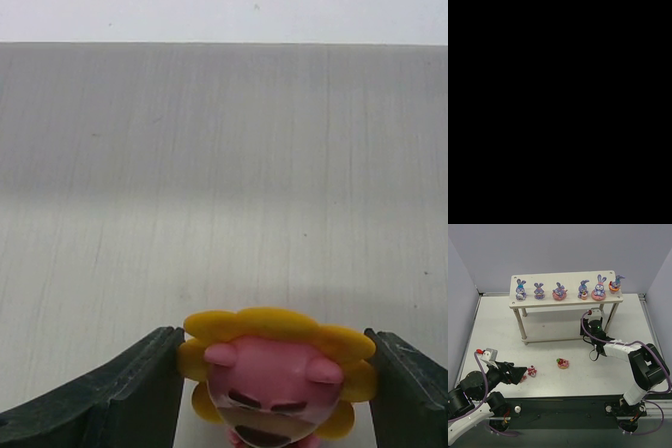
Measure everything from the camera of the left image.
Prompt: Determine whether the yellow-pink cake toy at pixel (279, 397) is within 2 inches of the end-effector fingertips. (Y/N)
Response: Y.

